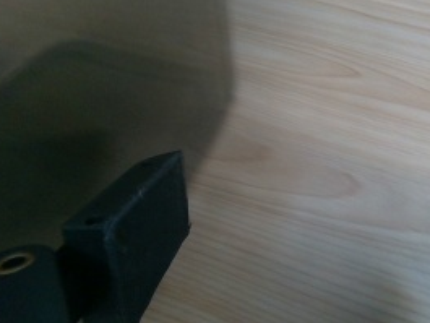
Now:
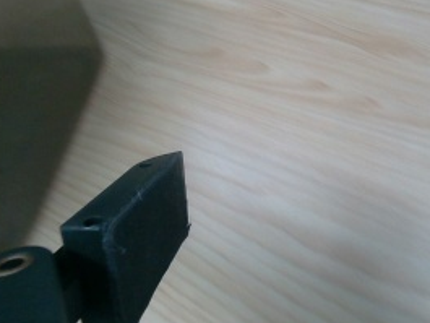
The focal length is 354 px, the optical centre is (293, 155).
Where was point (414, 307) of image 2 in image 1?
out of view
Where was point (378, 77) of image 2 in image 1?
out of view
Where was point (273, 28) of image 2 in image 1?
[346, 98]
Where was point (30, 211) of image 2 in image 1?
out of view
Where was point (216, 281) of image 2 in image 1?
out of view
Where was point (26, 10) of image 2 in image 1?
out of view
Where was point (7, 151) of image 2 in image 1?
out of view
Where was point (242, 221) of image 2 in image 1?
out of view
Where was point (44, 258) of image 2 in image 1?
on the gripper
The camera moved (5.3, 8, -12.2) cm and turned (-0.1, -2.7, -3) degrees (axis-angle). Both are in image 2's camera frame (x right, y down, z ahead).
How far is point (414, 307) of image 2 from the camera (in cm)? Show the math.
Same point in image 1: out of view, so can't triangulate
Estimated depth ≈ 17.4 cm
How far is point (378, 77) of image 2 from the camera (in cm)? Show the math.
Same point in image 1: out of view, so can't triangulate
Estimated depth ≈ 26.0 cm
